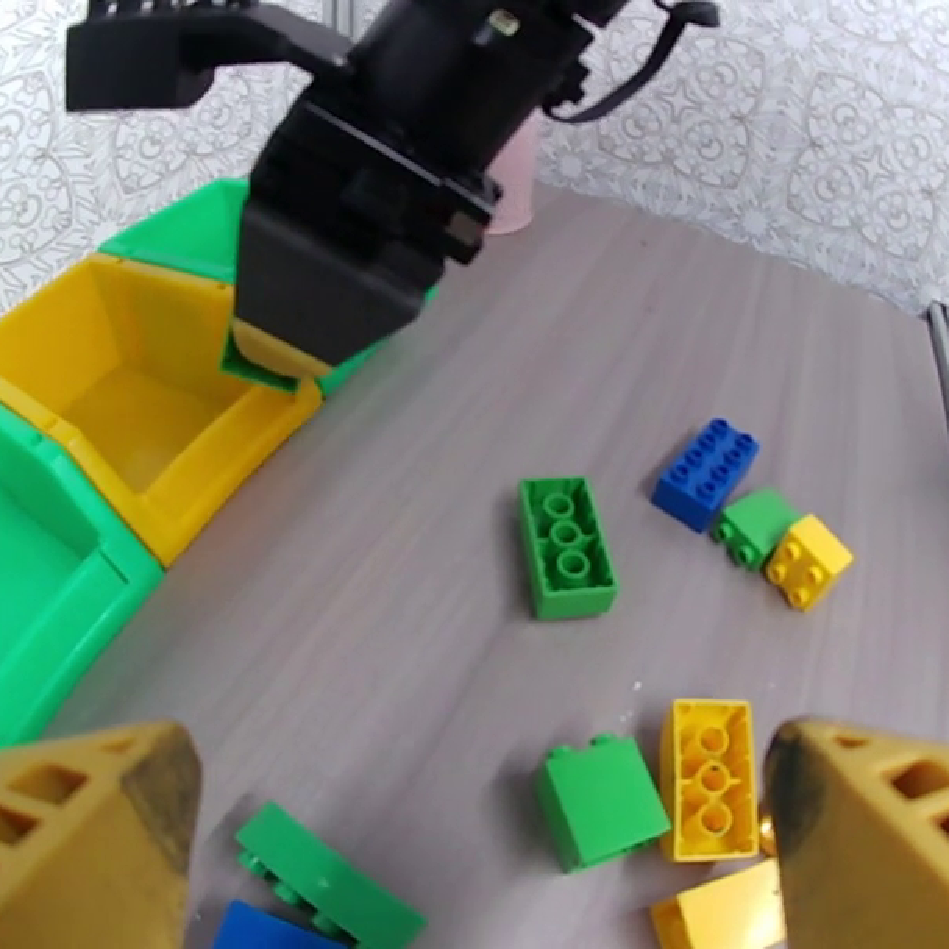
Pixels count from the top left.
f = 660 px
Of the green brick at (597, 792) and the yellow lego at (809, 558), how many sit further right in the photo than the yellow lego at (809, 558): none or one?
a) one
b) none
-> b) none
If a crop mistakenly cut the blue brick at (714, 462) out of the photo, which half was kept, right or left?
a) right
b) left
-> b) left
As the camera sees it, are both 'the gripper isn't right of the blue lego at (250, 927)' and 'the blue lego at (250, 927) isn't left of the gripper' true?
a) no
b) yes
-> a) no
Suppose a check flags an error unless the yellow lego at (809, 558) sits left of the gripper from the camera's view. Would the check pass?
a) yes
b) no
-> b) no
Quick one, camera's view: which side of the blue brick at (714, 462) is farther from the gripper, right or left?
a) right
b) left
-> a) right
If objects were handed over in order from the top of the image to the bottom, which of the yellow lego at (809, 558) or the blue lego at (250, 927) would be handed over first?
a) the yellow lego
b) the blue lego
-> a) the yellow lego
